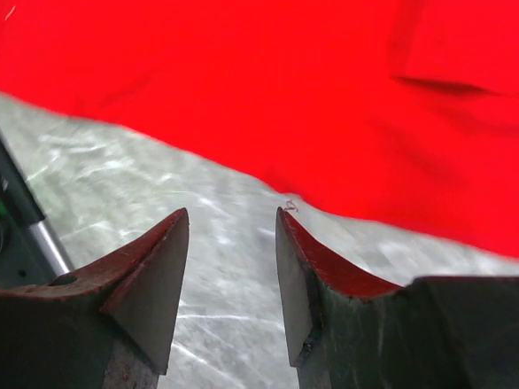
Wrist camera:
From the fingertips, the distance to the red fabric near (354, 87) comes to 0.104 metres.
